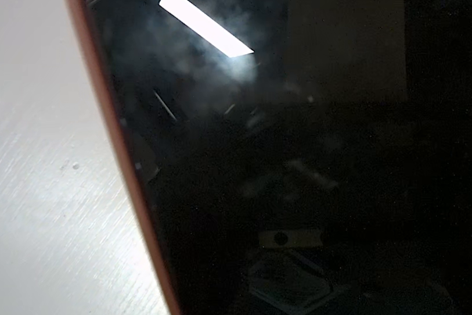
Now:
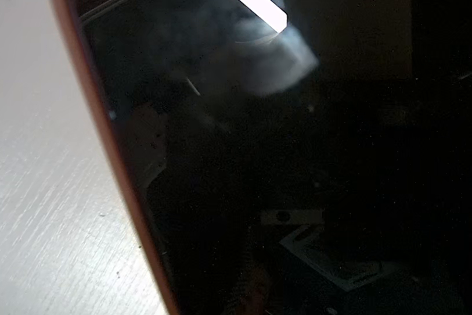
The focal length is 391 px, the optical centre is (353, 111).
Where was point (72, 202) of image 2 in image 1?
hidden
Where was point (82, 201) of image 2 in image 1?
hidden
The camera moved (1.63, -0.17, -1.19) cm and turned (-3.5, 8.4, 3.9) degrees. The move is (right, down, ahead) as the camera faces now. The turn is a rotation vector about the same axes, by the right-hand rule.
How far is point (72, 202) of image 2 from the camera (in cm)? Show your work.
Match in image 1: hidden, so can't triangulate
Estimated depth ≈ 18.5 cm
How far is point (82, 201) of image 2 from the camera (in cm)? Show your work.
Match in image 1: hidden, so can't triangulate
Estimated depth ≈ 18.6 cm
